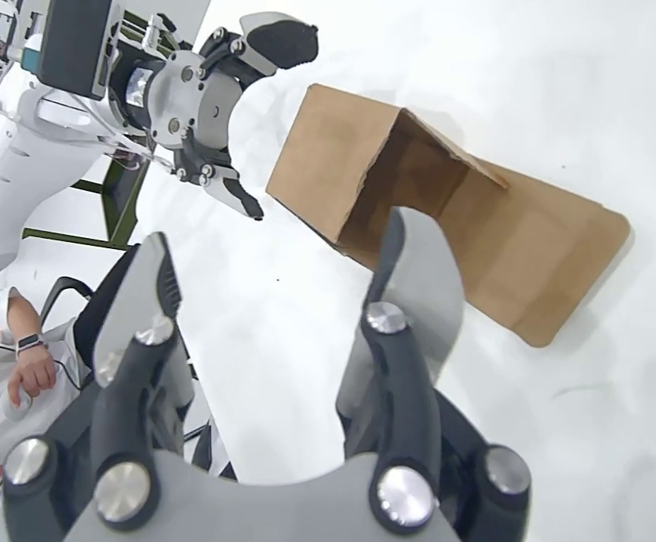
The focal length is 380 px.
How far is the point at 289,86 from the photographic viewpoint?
0.38m

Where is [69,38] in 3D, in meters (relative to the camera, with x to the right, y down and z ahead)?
(-0.136, -0.122, 0.166)

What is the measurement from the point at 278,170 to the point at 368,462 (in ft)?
0.71

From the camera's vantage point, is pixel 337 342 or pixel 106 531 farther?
pixel 337 342

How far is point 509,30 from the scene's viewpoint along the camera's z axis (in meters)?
0.24

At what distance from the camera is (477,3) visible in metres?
0.25

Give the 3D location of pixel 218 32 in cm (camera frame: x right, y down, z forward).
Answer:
(-7.5, -16.2, 23.0)

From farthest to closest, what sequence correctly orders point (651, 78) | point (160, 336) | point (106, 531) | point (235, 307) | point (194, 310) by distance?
1. point (194, 310)
2. point (235, 307)
3. point (651, 78)
4. point (160, 336)
5. point (106, 531)

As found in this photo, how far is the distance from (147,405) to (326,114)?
0.20 metres

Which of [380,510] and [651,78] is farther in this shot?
[651,78]

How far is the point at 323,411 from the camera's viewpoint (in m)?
0.33

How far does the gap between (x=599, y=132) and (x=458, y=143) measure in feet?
0.26

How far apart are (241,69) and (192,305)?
13.09 inches

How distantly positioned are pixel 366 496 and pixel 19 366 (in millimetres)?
883

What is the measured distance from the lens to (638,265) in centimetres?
19.1

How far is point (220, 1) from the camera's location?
504 millimetres

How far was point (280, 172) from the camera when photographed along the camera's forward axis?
252mm

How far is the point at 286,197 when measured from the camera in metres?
0.24

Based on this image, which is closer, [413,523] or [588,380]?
[413,523]

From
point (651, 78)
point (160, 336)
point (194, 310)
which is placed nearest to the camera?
point (160, 336)

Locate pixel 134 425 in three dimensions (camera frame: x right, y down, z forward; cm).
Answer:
(-3.4, 2.7, 6.4)

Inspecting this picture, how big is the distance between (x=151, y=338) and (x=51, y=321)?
1.14 meters

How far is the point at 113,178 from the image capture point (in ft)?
3.80
